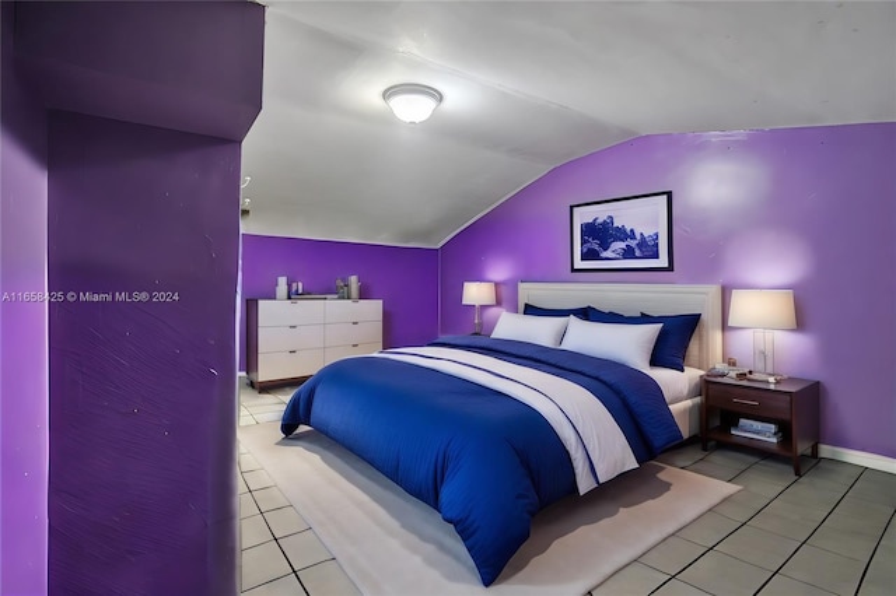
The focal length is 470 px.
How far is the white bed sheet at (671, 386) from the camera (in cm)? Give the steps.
Edges: (646, 371), (704, 371)
Real size ≈ 37.5 cm
Size in pixels = 704 − 646 = 58 px
Depth = focal length × real size / size in pixels = 470 × 37.5 / 58 = 303.9 cm
